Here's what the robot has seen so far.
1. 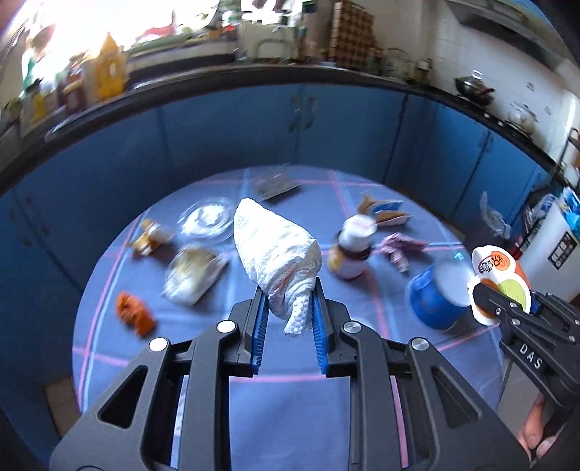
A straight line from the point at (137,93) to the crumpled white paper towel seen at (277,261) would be 17 inches long.
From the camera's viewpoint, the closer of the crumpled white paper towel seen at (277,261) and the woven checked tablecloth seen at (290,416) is the crumpled white paper towel.
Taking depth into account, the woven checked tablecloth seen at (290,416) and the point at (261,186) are 12 inches apart.
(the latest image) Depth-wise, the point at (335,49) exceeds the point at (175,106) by 21 inches.
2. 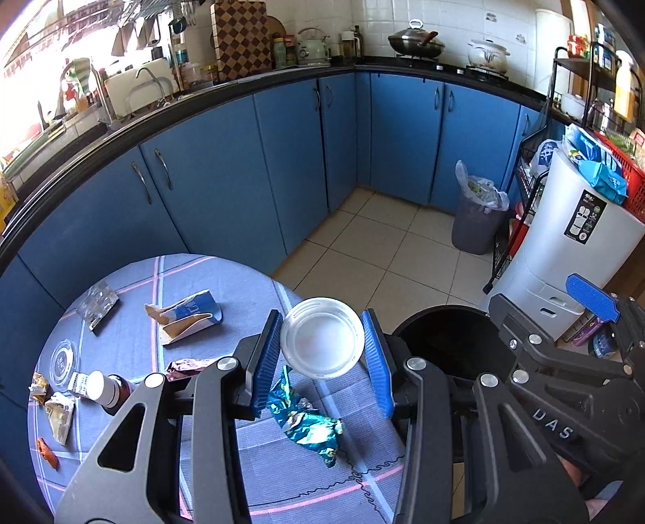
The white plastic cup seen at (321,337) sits 5 inches from the camera.
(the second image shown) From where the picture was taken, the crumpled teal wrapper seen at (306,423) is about 6 inches away.
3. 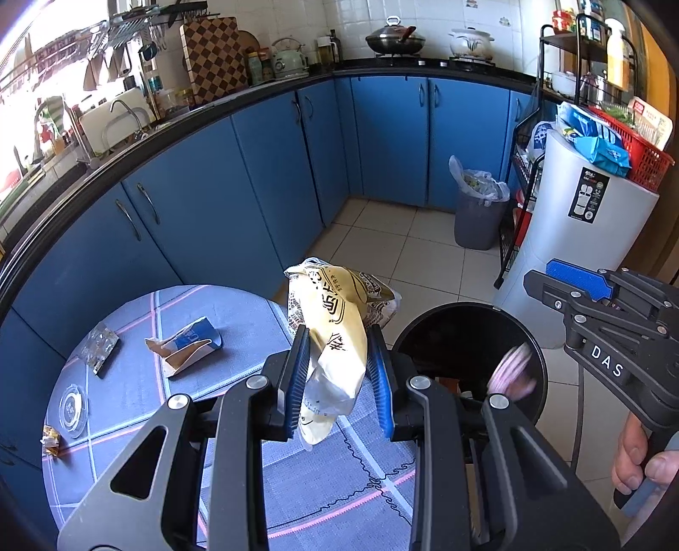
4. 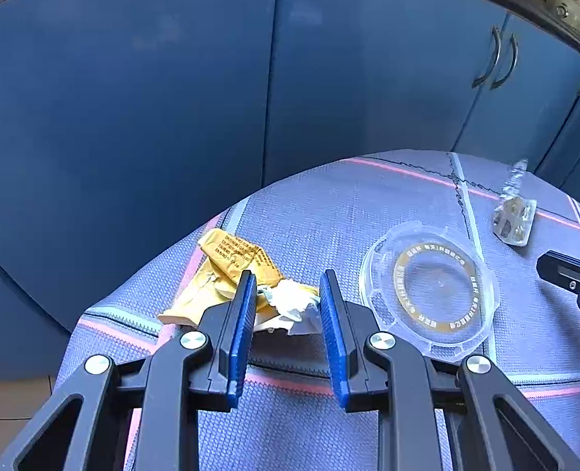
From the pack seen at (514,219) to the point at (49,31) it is 15 inches.
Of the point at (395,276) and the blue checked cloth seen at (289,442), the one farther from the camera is the point at (395,276).
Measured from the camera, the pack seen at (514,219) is 8 inches away.
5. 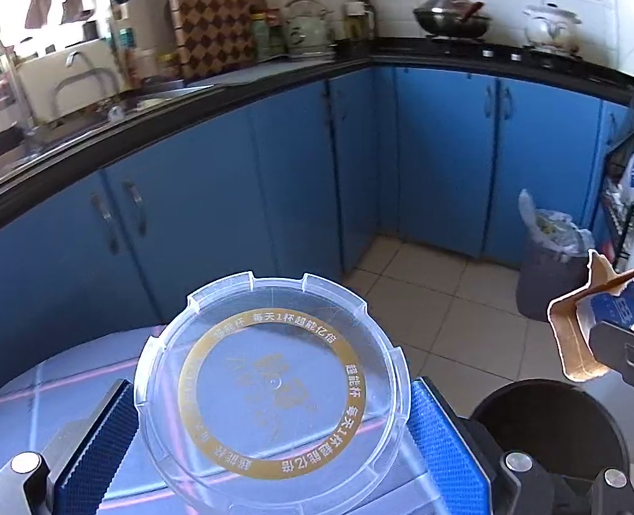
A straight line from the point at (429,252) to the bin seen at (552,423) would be 47 inches long.
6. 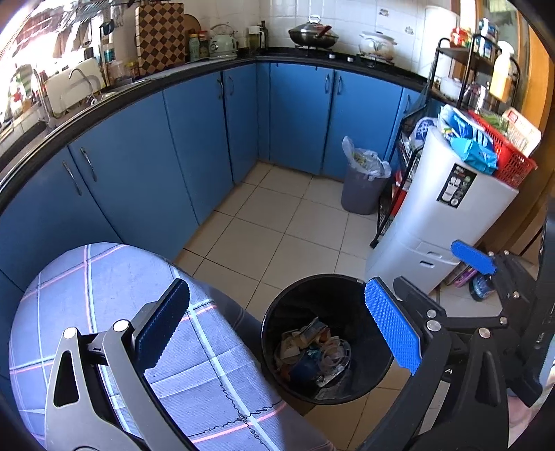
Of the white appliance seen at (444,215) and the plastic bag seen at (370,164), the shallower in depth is the white appliance.
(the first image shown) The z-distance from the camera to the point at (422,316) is 8 inches.
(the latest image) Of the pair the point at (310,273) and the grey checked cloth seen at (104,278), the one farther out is the point at (310,273).
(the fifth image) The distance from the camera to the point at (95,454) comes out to 3 inches.
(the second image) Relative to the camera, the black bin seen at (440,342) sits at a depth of 15 inches.
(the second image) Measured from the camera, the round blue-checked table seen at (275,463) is 6 inches away.
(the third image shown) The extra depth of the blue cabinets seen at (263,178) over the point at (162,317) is 21 inches.
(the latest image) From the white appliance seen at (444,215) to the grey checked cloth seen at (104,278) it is 32 inches.
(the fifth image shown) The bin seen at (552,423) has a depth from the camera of 16 inches.
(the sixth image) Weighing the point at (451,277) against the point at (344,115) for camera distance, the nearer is the point at (451,277).
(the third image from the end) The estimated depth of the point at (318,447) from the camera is 5 inches.
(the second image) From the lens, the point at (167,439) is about 2 inches away.
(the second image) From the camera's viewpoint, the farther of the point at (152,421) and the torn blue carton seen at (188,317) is the torn blue carton seen at (188,317).
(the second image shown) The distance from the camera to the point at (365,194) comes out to 58 inches.
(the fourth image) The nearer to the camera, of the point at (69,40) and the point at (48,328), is the point at (69,40).
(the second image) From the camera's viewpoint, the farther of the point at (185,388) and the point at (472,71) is the point at (472,71).
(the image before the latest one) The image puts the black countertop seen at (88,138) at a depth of 21 inches.
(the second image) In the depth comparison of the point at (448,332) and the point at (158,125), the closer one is the point at (448,332).
